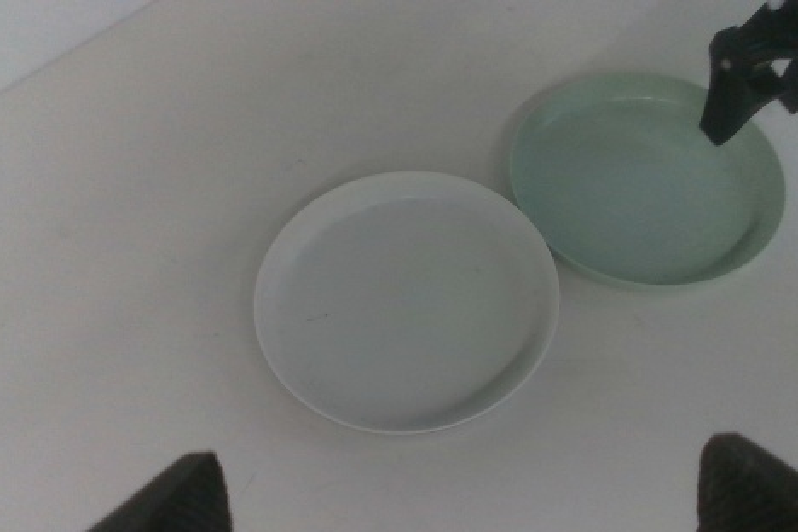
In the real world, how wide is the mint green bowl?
approximately 189 mm

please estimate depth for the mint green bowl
approximately 552 mm

